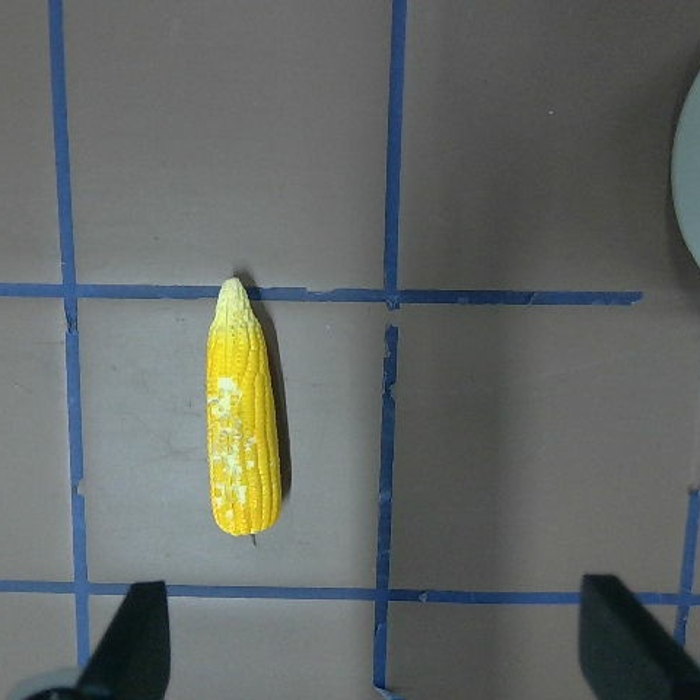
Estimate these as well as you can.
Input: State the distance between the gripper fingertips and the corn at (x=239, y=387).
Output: roughly 0.318 m
